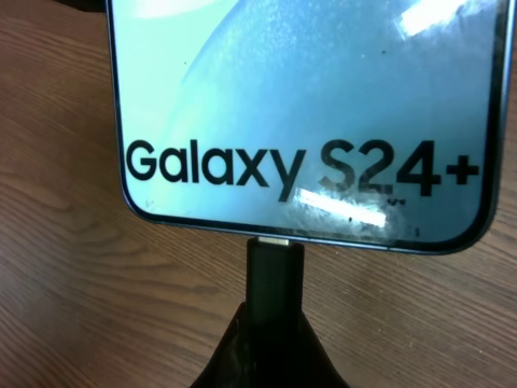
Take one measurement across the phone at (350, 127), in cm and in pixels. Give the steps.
Actual size ≈ 7.3 cm
Edge pixels: (116, 127), (503, 127)
Size in the image = 503 - 116 = 387 px
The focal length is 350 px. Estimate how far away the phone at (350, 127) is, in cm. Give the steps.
Distance from the camera = focal length · actual size / size in the image = 350 · 7.3 / 387 = 6.6 cm
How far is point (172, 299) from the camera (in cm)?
29.5
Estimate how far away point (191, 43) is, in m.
0.066
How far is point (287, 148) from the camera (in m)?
0.065
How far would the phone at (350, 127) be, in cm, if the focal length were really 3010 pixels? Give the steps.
Distance from the camera = focal length · actual size / size in the image = 3010 · 7.3 / 387 = 56.8 cm
